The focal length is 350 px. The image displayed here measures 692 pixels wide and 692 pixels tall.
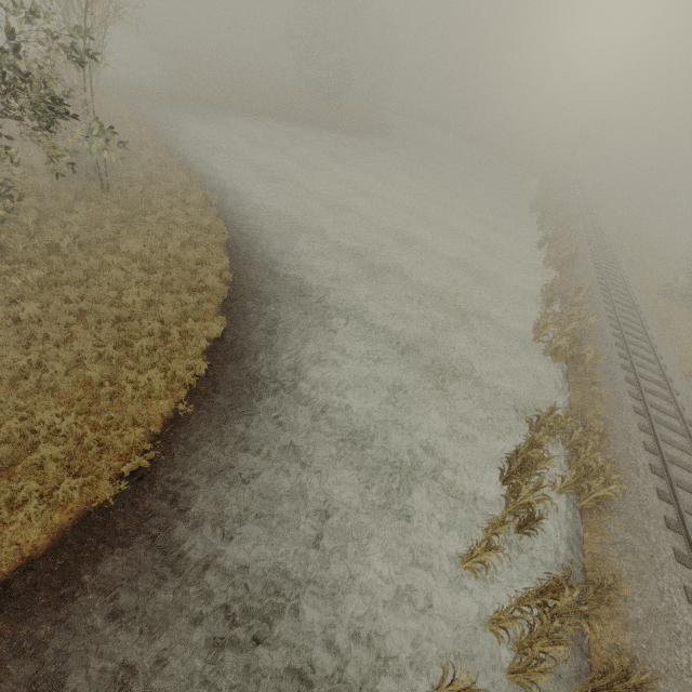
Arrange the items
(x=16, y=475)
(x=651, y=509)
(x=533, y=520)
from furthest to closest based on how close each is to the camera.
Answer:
(x=651, y=509), (x=533, y=520), (x=16, y=475)

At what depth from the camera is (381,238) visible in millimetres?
21375

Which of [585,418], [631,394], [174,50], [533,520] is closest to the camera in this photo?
[533,520]

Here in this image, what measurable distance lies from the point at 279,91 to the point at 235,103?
12.0 metres

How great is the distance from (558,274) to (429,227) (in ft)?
31.8

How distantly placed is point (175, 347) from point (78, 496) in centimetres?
463

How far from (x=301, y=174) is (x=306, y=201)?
495cm

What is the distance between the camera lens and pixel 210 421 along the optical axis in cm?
938

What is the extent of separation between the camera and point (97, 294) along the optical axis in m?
11.0

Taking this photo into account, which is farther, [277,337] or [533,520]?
[277,337]

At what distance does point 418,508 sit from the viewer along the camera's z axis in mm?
9328

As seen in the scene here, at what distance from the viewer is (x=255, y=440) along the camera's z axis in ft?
30.8

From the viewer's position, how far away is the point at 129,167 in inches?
735

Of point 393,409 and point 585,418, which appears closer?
point 393,409

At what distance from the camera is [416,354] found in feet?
46.1

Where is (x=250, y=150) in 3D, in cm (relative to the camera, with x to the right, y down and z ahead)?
(-731, -1491, 2644)

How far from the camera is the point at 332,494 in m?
8.93

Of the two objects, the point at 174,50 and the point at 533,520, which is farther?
the point at 174,50

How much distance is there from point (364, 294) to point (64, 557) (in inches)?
516

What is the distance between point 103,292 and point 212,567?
29.7 feet

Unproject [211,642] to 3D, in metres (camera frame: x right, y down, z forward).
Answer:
(-2.46, 5.43, 6.33)

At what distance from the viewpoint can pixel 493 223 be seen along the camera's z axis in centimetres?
2981
